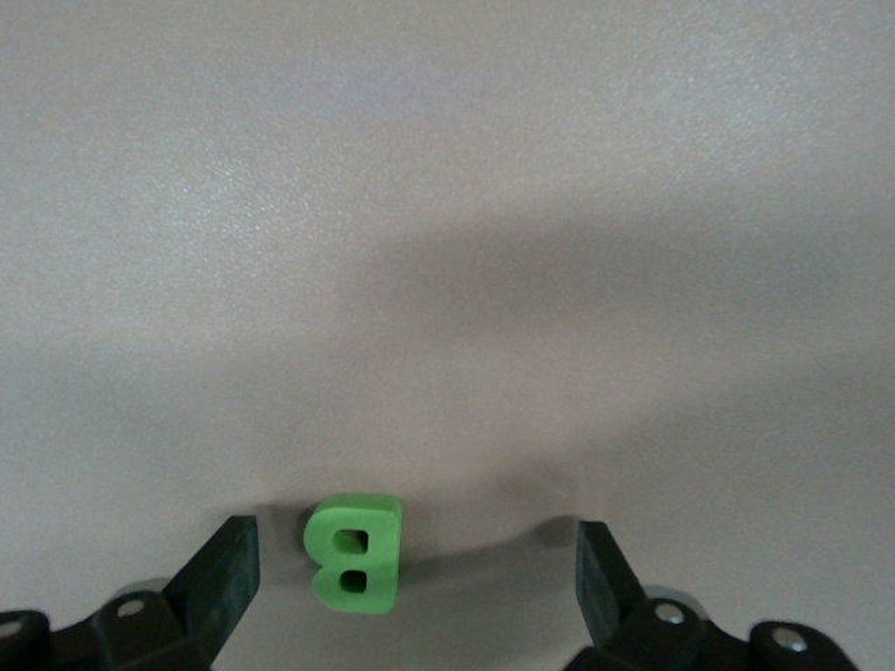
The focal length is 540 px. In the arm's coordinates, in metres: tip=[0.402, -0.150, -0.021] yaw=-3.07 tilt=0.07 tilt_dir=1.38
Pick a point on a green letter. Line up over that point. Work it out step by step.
Green letter: pixel (353, 531)
Going straight down, the gripper lands at: (417, 546)
Gap right in the image ~ -0.016 m
Gap up in the image ~ 0.012 m
Image right, in the arm's axes = (cos(yaw), sin(yaw)) = (cos(-3.07), sin(-3.07)) = (-0.997, -0.072)
Image up, in the arm's axes = (-sin(yaw), cos(yaw)) = (0.072, -0.997)
Move = gap right * image right + gap up * image up = -0.016 * (-0.997, -0.072) + 0.012 * (0.072, -0.997) = (0.017, -0.011) m
Target = tip + move = (0.402, -0.150) + (0.017, -0.011) = (0.419, -0.161) m
Length of the move = sqrt(0.017**2 + (-0.011)**2) = 0.02025 m
Already lined up (within 0.02 m)? 0.02025 >= 0.02, so no
